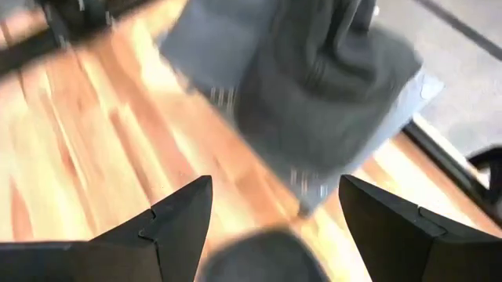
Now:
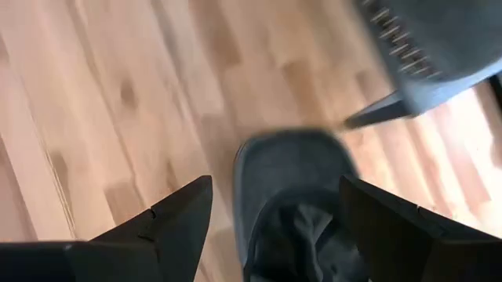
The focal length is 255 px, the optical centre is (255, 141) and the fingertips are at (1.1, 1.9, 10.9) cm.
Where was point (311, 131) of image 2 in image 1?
[270, 232]
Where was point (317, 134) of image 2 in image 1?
[276, 233]
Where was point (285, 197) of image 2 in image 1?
out of view
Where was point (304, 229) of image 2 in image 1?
out of view
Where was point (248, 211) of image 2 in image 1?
out of view
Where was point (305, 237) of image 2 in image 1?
out of view
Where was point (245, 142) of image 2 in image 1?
[212, 258]
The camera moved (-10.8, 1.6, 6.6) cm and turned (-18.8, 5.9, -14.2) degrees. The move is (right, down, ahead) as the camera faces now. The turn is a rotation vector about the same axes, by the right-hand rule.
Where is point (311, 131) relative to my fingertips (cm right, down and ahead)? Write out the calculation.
Same point in image 1: (270, 232)
Lens distortion: small
Corrected for the turn = (270, 232) rotated by (18.8, -5.9, 14.2) degrees = (232, 143)
Parallax in x = 232 - 311 = -79 px
Pixels from centre = 232 - 255 = -23 px
Depth = (focal length · move right - pixels from centre · move ahead) / parallax = (255 · (-10.8) - (-23) · 6.6) / (-79) = (-2754 - (-151.8)) / (-79) = -2602.2 / (-79) = 32.9 cm
Right of the camera = (x - centre x) · depth / focal length = (311 - 255) · 32.9 / 255 = 7.2 cm
Down from the camera = (y - centre y) · depth / focal length = (131 - 141) · 32.9 / 255 = -1.3 cm
From the fingertips = (right, down, depth) - fingertips = (7.2, -1.3, 32.9) - (1.1, 1.9, 10.9) = (6.1, -3.2, 22.0) cm
Is that point where the fingertips would close? no
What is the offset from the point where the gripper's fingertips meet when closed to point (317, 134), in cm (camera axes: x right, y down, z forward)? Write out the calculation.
Same point in image 1: (276, 233)
Lens distortion: small
Corrected for the turn = (276, 233) rotated by (18.8, -5.9, 14.2) degrees = (237, 145)
Parallax in x = 237 - 317 = -80 px
Pixels from centre = 237 - 255 = -18 px
Depth = (focal length · move right - pixels from centre · move ahead) / parallax = (255 · (-10.8) - (-18) · 6.6) / (-80) = (-2754 - (-118.8)) / (-80) = -2635.2 / (-80) = 32.9 cm
Right of the camera = (x - centre x) · depth / focal length = (317 - 255) · 32.9 / 255 = 8.0 cm
Down from the camera = (y - centre y) · depth / focal length = (134 - 141) · 32.9 / 255 = -0.9 cm
From the fingertips = (right, down, depth) - fingertips = (8.0, -0.9, 32.9) - (1.1, 1.9, 10.9) = (6.9, -2.8, 22.0) cm
Is that point where the fingertips would close? no
